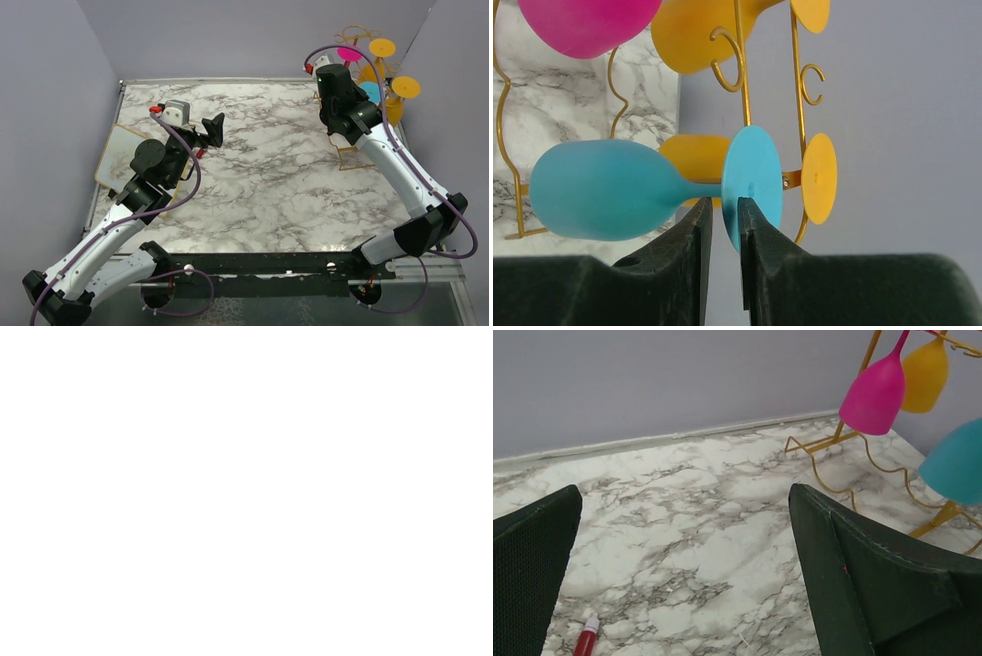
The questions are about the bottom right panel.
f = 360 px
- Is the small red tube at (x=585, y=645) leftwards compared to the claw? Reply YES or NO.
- YES.
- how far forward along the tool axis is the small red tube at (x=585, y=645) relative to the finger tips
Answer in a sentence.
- The small red tube at (x=585, y=645) lies ahead of the gripper tips, along the gripper axis, by 0.010 metres.
